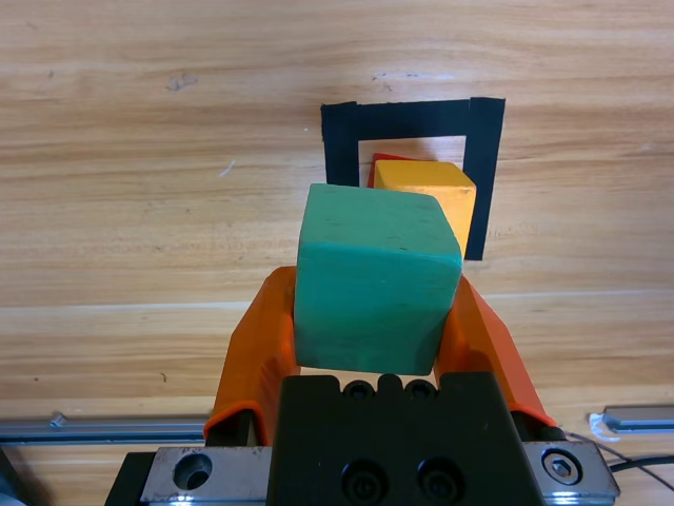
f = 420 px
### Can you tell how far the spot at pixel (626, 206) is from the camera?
Roughly 10.1 inches

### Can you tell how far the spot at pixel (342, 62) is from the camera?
Roughly 8.7 inches

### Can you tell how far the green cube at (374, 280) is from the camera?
Roughly 4.2 inches

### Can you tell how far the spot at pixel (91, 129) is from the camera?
Roughly 9.4 inches

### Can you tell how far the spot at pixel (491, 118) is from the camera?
Roughly 9.2 inches

